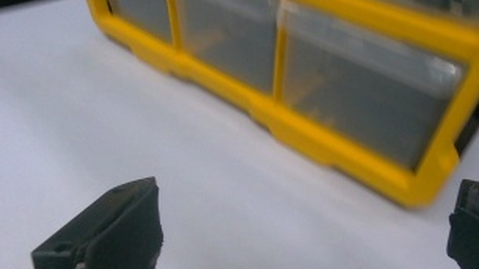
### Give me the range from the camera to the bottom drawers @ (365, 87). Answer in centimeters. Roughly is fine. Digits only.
21

